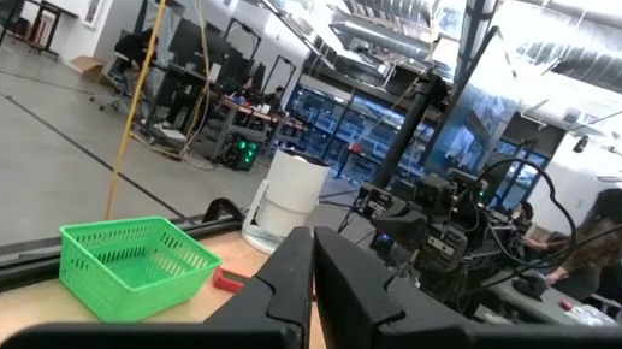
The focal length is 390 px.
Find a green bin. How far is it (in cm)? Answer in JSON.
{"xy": [135, 267], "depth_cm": 47.0}
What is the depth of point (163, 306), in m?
0.415
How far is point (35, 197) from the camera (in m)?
2.173
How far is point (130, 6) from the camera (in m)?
5.091
